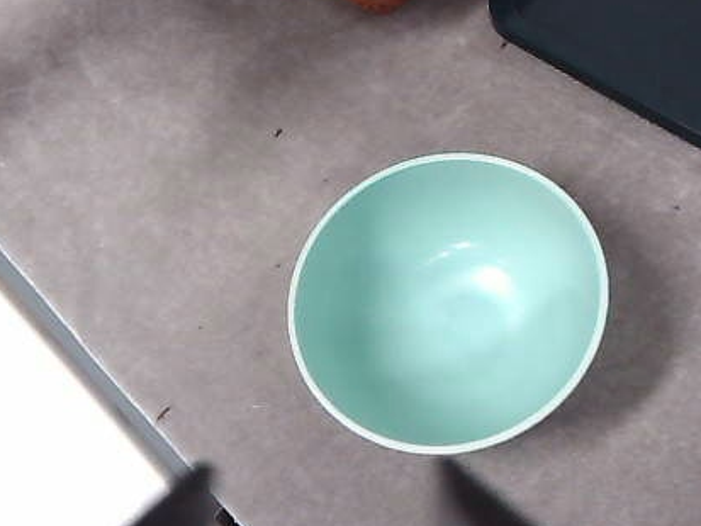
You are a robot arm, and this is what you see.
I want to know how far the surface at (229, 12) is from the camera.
45 cm.
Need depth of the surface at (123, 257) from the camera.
41 cm.
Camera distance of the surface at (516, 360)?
32 cm.
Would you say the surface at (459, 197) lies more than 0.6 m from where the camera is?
No.
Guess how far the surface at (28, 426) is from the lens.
39 cm.
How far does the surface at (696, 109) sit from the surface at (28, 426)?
35 cm.
